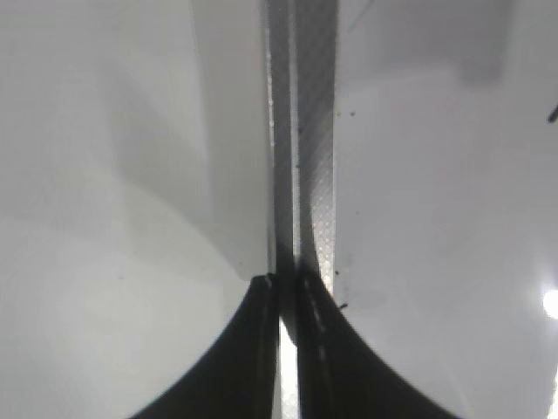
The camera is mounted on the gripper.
[request] The gripper needs to line up with the grey frame strip at [301, 132]; what side-to-side move does that take (cm)? Tell me briefly.
[reply] 0.3 cm right, more or less.
[request] For the hand to aim right at the grey frame strip at [301, 132], up or down according to its camera? Answer in a sentence.
[reply] The answer is up.
